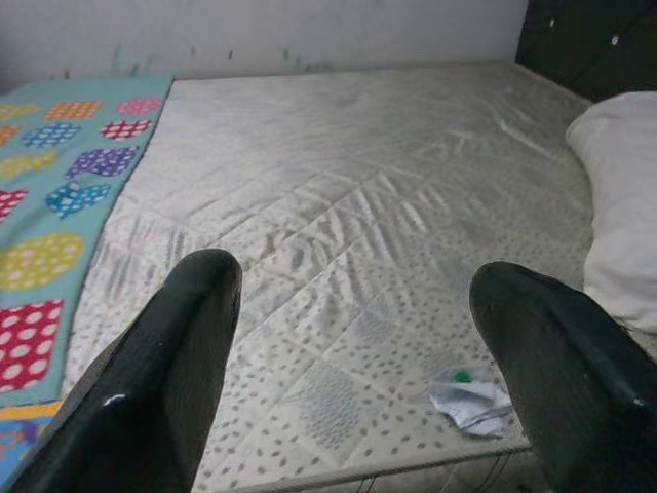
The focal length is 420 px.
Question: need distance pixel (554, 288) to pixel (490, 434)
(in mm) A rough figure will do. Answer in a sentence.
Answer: In the real scene, pixel (554, 288) and pixel (490, 434) are separated by 426 mm, point to point.

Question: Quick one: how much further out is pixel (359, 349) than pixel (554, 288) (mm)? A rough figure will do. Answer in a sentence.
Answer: Seen from the camera, pixel (359, 349) lies further off than pixel (554, 288) by about 450 mm.

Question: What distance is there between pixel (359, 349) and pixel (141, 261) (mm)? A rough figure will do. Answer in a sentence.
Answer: The distance separating pixel (359, 349) and pixel (141, 261) is roughly 382 mm.

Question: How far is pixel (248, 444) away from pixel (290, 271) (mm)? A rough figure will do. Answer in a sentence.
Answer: Going straight from pixel (248, 444) to pixel (290, 271) covers 268 mm.

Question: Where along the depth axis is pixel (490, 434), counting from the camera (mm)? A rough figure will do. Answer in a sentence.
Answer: By my estimate, pixel (490, 434) is 441 mm from the camera.

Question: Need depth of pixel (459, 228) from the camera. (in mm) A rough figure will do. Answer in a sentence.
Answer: Pixel (459, 228) appears at a camera distance of 732 mm.

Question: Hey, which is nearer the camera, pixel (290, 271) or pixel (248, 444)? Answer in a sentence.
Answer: Of pixel (290, 271) and pixel (248, 444), the shallower in depth is pixel (248, 444).

